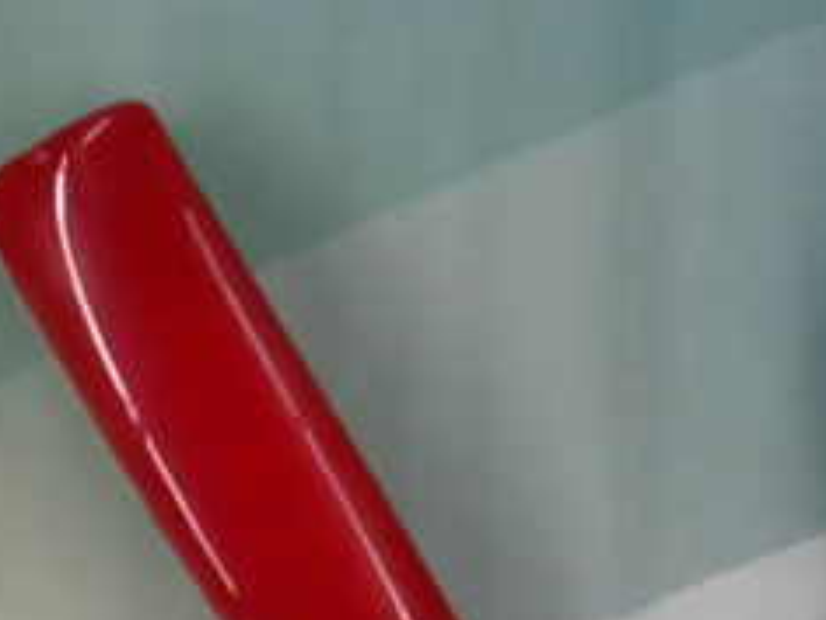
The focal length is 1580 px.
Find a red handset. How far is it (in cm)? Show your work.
Pixel: (173, 348)
Endpoints: (149, 506), (326, 400)
Size in pixels = √((326 − 149)² + (506 − 400)²) = 206 px
Real size ≈ 4.8 cm
Depth = focal length × real size / size in pixels = 1580 × 4.8 / 206 = 36.8 cm
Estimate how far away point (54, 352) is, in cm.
37.2
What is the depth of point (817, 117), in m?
0.402
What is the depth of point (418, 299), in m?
0.399
